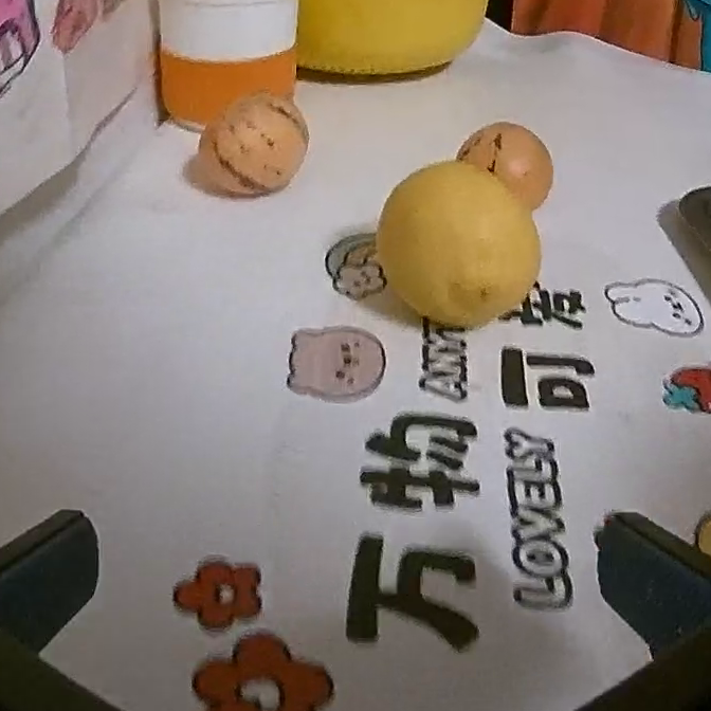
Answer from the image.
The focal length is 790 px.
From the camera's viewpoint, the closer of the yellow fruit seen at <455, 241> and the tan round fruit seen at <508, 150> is the yellow fruit.
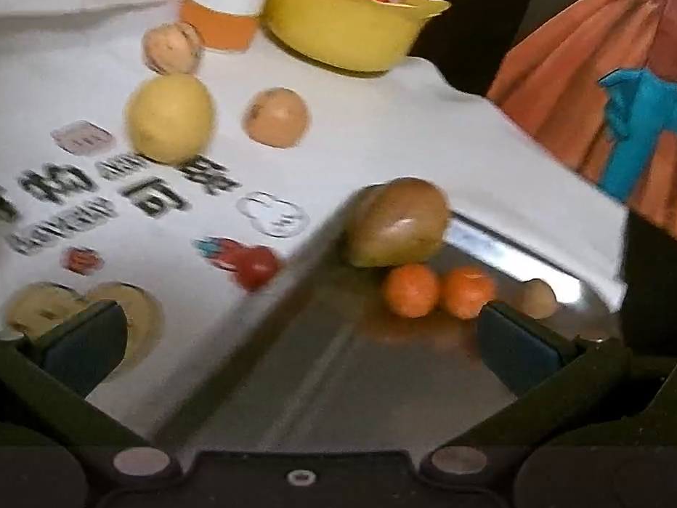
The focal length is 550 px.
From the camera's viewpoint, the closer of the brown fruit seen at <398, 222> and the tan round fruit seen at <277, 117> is the brown fruit.
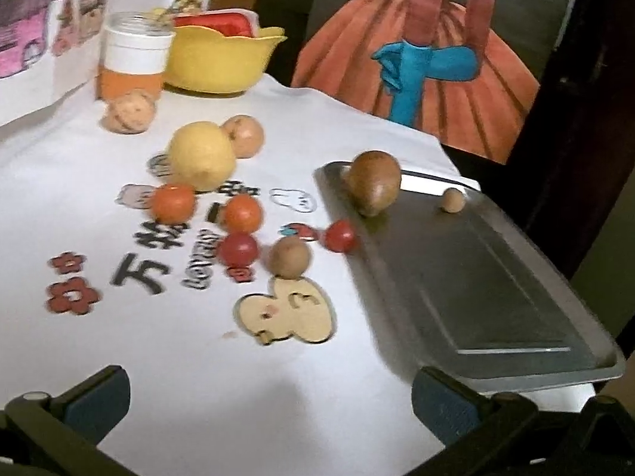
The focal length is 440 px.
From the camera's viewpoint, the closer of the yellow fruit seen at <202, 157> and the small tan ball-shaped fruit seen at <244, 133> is the yellow fruit.
